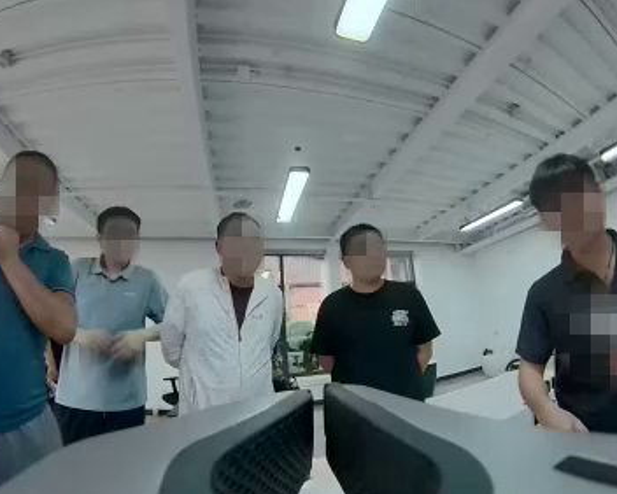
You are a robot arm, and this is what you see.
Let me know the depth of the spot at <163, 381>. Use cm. 309.6cm
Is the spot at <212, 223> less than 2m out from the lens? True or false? False
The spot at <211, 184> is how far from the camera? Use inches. 97.1in
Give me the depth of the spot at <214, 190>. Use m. 2.665m
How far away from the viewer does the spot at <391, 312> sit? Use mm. 1013mm
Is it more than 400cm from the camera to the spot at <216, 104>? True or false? False
